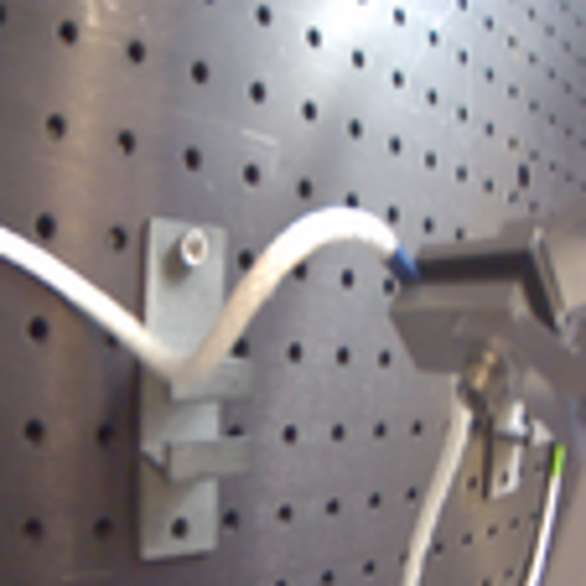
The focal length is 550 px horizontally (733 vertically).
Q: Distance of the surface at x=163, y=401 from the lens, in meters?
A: Looks like 0.17 meters.
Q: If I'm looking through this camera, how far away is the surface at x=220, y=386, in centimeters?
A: Roughly 16 centimeters from the viewpoint.
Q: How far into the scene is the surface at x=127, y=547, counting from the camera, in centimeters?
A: 17 centimeters, roughly.
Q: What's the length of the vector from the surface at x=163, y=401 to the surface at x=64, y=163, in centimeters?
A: Around 7 centimeters.
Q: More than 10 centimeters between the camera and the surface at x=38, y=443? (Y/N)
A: Y
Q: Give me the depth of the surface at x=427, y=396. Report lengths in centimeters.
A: Its depth is about 25 centimeters.
